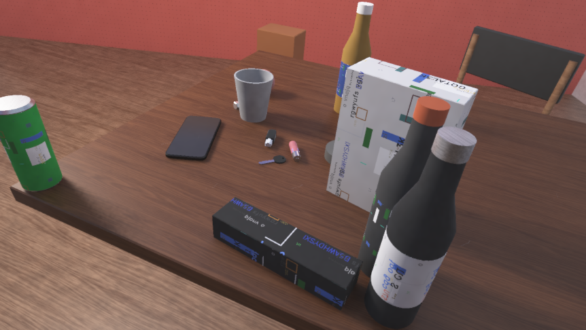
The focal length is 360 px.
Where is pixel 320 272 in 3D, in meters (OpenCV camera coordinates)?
(0.031, 0.120, 0.399)

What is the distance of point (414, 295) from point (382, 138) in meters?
0.20

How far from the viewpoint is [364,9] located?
69.3cm

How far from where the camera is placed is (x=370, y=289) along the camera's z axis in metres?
0.40

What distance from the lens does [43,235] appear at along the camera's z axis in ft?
4.94

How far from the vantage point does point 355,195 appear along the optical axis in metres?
0.55

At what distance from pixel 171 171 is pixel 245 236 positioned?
225 mm

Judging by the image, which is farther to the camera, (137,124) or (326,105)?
(326,105)

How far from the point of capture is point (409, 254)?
0.33 metres

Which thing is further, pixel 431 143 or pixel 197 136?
pixel 197 136

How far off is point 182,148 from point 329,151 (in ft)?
0.87

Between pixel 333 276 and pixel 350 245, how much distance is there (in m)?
0.10

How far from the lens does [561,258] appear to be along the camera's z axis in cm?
50.2

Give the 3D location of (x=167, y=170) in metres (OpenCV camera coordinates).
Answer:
(-0.210, 0.009, 0.595)

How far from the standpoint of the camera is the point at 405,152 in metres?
0.36

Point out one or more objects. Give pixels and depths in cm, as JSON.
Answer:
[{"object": "phone", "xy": [194, 138], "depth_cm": 66.7}, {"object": "box", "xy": [288, 251], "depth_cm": 42.0}, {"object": "battery", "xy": [294, 151], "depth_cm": 64.7}, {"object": "key", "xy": [275, 160], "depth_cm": 63.9}]

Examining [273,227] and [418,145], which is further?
[273,227]

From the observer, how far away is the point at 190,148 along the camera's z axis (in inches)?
25.11
